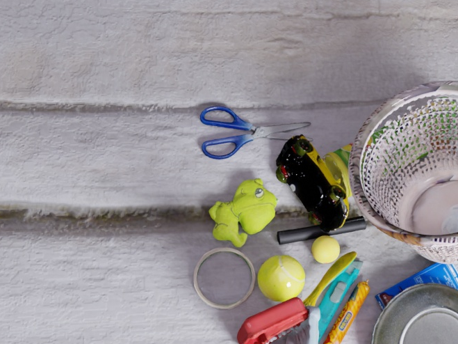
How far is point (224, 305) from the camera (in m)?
0.885
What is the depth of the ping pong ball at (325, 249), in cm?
91.1
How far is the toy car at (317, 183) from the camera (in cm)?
91.2
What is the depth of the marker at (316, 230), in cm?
92.7
